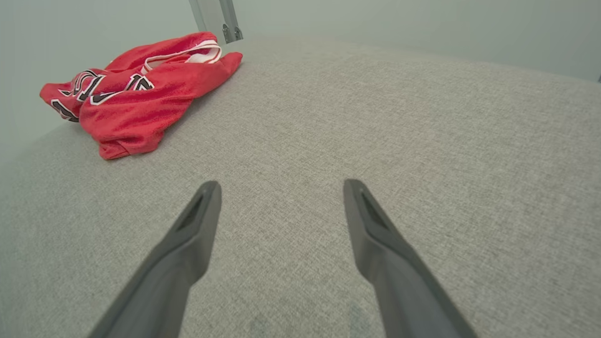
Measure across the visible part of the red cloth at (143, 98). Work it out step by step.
Actual size ≈ 20.4 cm
Endpoints: (81, 124), (241, 59)
Size in the image = sqrt((241 - 81)^2 + (124 - 59)^2) = 173 px
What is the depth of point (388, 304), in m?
0.071
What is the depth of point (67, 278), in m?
0.215
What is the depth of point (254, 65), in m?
0.406
